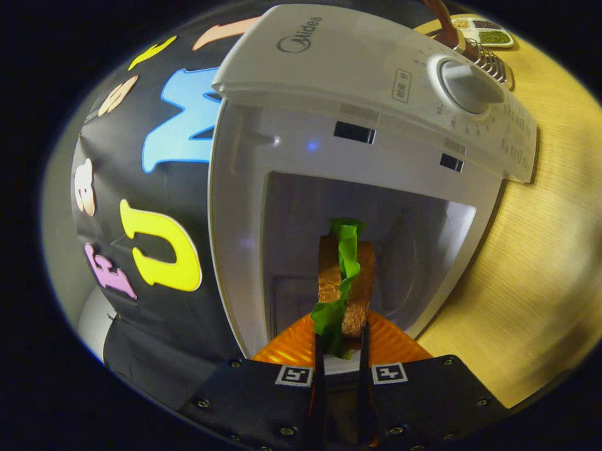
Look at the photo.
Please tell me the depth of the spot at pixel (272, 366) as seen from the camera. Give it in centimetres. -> 6.5 centimetres
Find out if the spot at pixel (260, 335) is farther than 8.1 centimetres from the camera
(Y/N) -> Y
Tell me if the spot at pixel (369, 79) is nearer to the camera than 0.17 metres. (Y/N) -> Y
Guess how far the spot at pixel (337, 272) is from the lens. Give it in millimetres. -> 111 millimetres
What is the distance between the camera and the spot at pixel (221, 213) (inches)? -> 4.3 inches
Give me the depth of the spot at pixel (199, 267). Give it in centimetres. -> 46.1 centimetres
